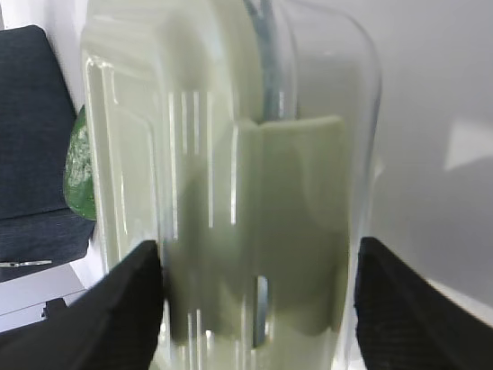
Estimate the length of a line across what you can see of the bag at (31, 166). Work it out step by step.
Actual span ~ 25.6 cm
Edge pixels: (31, 26), (31, 272)
Span in pixels = 272 - 26 = 246 px
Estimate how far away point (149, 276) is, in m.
0.105
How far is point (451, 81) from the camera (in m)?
0.104
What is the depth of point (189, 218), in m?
0.096
